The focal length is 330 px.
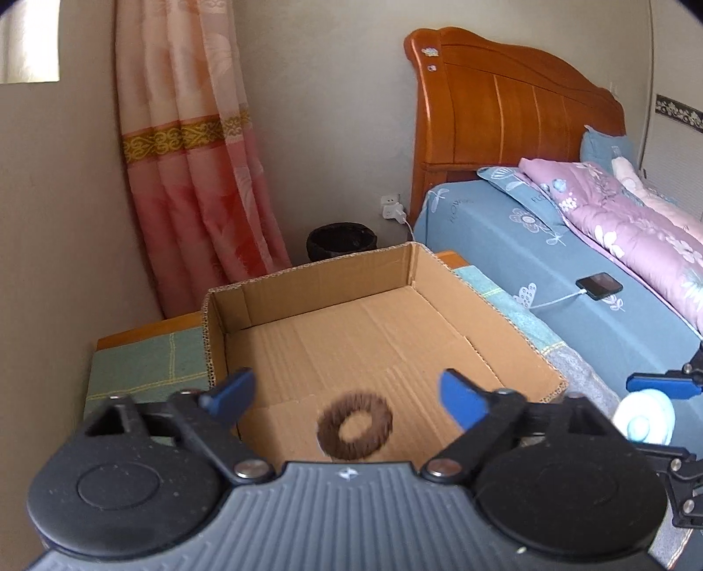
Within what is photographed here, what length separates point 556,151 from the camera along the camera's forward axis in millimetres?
1215

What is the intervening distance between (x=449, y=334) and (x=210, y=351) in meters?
0.241

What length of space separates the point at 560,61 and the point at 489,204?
1.077m

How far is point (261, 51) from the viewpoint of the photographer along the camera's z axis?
818 mm

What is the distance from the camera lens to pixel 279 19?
30.35 inches

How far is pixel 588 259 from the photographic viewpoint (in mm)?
716

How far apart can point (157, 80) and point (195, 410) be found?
0.712 metres

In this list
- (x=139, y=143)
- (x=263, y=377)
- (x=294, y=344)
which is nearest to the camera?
(x=263, y=377)

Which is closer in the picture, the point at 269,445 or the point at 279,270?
the point at 269,445

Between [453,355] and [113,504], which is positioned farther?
[453,355]

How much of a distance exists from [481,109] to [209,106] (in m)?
0.970

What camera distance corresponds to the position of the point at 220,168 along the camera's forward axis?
656mm

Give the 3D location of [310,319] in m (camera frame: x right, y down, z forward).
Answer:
(-0.042, 0.028, 0.369)

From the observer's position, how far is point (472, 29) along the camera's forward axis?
94.8 centimetres

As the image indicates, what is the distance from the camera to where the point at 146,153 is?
55.5 centimetres

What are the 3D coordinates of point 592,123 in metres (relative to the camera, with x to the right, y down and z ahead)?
(1.353, -0.950, 1.239)

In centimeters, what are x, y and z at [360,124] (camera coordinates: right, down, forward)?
(4.9, -62.8, 109.1)

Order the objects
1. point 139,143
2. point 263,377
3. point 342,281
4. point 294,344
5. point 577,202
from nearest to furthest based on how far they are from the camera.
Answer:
point 263,377 → point 294,344 → point 342,281 → point 139,143 → point 577,202

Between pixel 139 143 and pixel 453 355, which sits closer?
pixel 453 355

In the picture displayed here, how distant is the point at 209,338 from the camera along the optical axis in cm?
26.7

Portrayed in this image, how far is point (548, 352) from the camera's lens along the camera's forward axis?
0.325m

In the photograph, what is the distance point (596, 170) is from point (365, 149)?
3.065 ft

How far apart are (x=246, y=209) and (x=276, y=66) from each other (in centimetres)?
56.0
